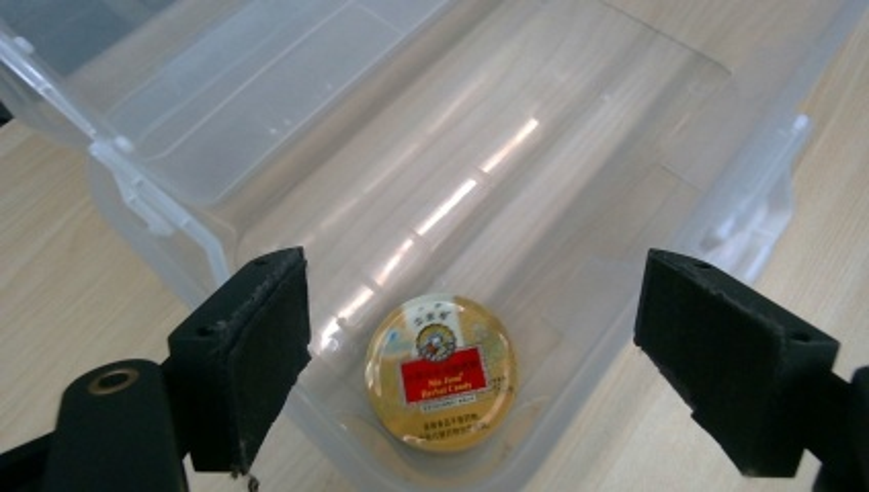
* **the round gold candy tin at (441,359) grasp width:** 6.8 centimetres
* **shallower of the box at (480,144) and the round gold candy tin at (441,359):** the round gold candy tin
